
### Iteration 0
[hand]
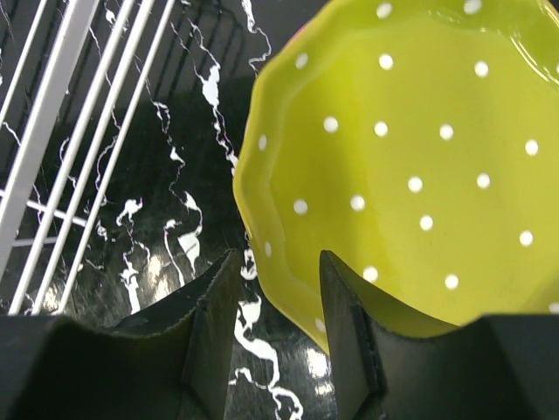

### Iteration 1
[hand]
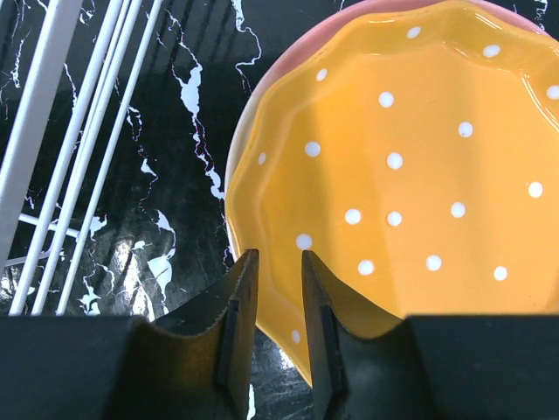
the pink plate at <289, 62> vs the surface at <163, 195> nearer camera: pink plate at <289, 62>
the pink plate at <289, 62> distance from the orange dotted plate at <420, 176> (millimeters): 85
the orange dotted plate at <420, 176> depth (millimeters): 172
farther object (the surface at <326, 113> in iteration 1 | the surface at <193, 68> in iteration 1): surface at <193, 68> in iteration 1
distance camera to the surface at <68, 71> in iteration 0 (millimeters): 124
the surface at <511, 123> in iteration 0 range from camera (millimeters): 174
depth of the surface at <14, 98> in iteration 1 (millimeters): 196
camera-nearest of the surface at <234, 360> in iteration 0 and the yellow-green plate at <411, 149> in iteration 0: yellow-green plate at <411, 149> in iteration 0
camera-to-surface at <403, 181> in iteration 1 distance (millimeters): 172
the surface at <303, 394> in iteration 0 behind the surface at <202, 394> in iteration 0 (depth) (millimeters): 157
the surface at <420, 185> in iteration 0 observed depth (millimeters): 173
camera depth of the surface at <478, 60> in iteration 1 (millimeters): 170
